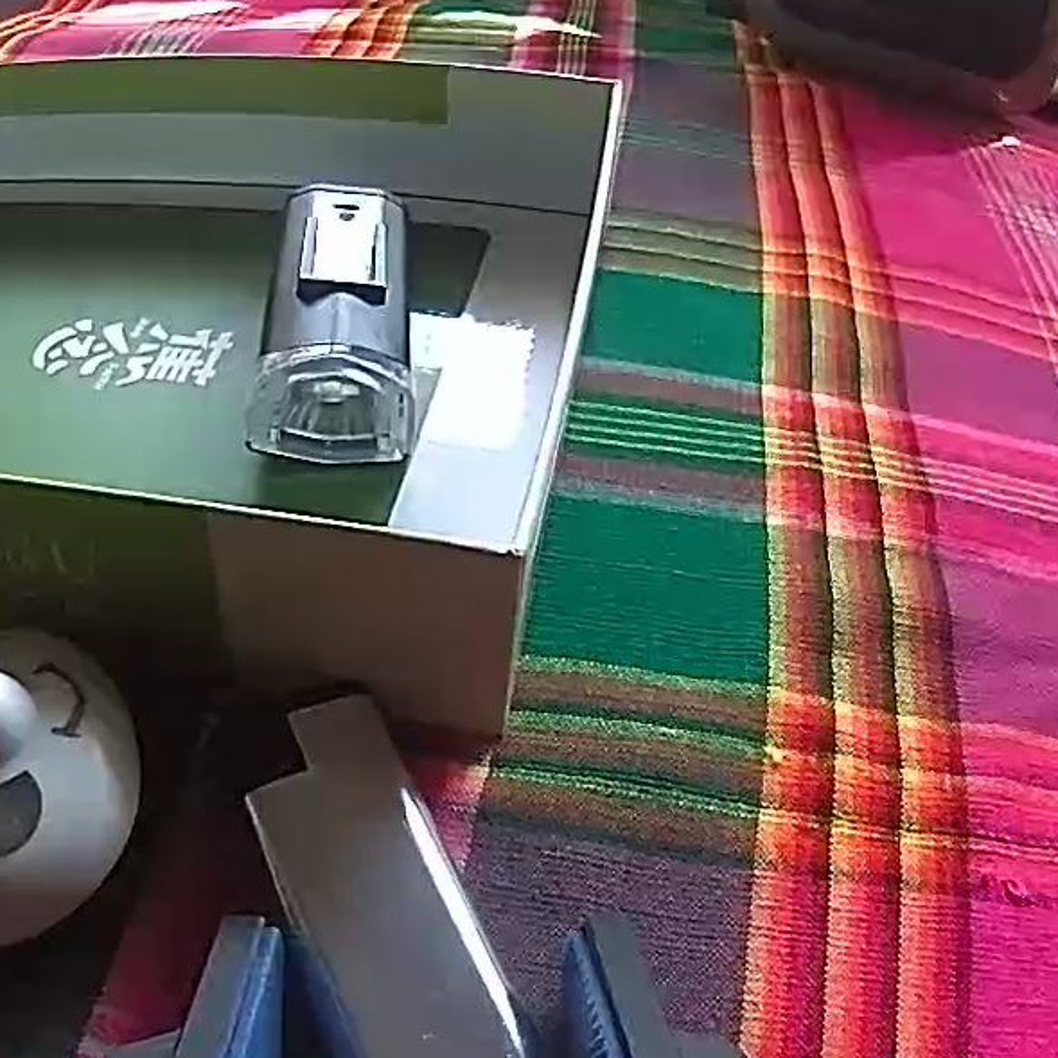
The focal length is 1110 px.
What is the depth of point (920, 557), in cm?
17.3
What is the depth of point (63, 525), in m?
0.14
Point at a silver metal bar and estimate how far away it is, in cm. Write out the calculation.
Position in the image: (419, 1017)
Edge pixels: (321, 1028), (496, 961)
Apparent span = √((496 − 321)² + (1028 − 961)²) = 187 px
Real span ≈ 2.0 cm
Distance = focal length × real span ÷ apparent span = 1110 × 2.0 ÷ 187 = 11.9 cm
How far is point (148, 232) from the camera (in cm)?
23.5
